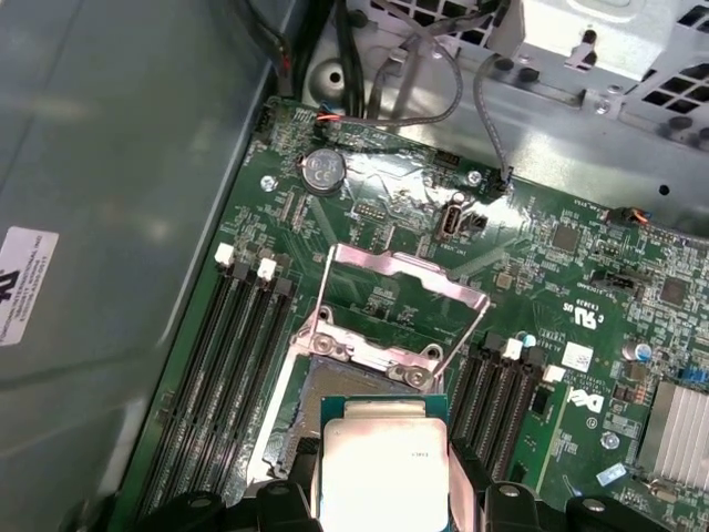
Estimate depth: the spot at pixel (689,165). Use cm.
Approximately 23.1 centimetres.
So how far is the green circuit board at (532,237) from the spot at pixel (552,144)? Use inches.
It's about 2.2 inches.
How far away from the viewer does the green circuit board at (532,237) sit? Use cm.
Roughly 21.5 centimetres.
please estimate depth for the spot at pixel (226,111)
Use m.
0.186 metres or so.
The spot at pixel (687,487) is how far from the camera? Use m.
The depth is 0.205 metres.
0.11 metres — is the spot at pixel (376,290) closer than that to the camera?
No.
